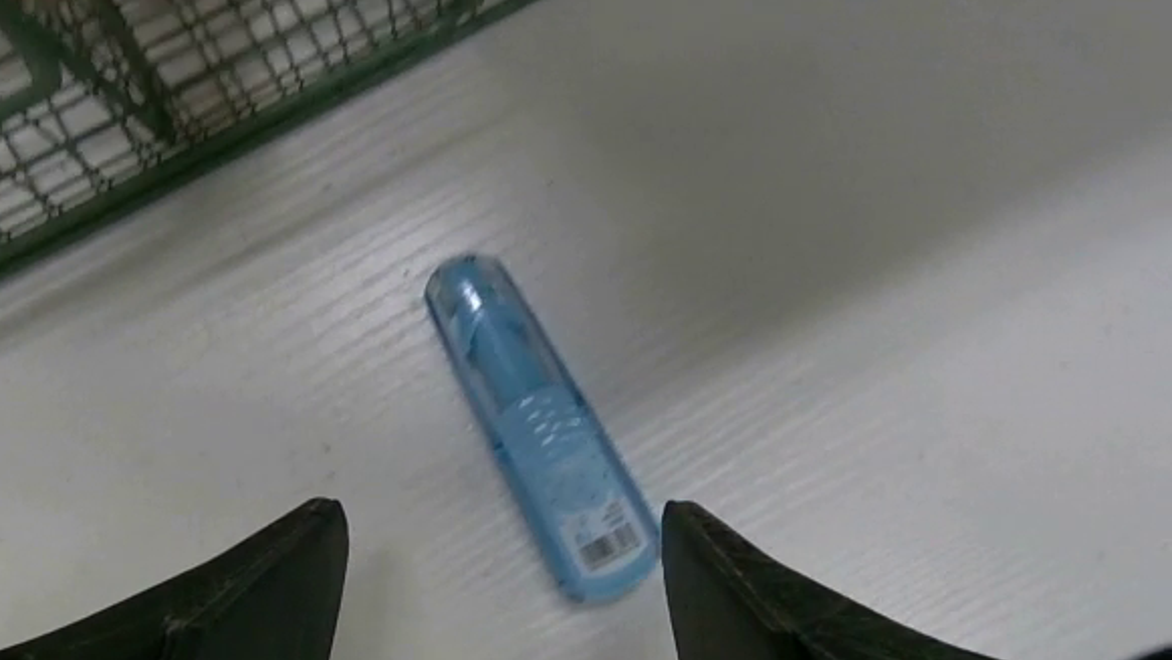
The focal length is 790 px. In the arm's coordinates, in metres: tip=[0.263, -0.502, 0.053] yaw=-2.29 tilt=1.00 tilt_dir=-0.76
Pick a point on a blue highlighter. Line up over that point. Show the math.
Blue highlighter: pixel (588, 513)
Where the gripper would land: (498, 515)
Offset right in the picture ≈ 0.020 m
Offset up in the picture ≈ 0.000 m
Picture right, in the arm's axes = (cos(yaw), sin(yaw)) = (cos(-2.29), sin(-2.29)) = (-0.659, -0.752)
Picture up, in the arm's axes = (-sin(yaw), cos(yaw)) = (0.752, -0.659)
Move = offset right * picture right + offset up * picture up = 0.020 * (-0.659, -0.752) + 0.000 * (0.752, -0.659) = (-0.013, -0.015) m
Target = tip + move = (0.263, -0.502) + (-0.013, -0.015) = (0.250, -0.517) m
Distance to move = sqrt((-0.013)^2 + (-0.015)^2) = 0.01985 m
Lined up before the move (within 0.02 m)? 0.01985 < 0.02, so yes
